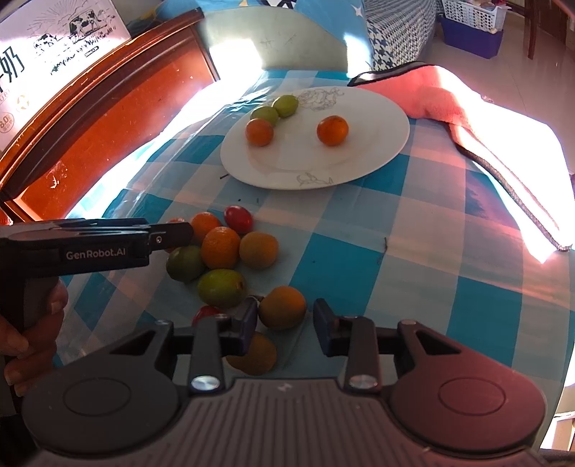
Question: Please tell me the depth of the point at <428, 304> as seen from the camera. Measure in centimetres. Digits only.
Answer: 15.4

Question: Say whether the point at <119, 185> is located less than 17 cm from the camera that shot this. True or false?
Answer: false

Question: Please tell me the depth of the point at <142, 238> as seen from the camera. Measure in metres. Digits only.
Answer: 0.141

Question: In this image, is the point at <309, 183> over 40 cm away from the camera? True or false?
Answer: false

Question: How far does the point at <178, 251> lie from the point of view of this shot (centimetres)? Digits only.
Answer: 20.3

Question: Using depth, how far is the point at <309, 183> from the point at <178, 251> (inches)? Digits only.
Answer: 4.7

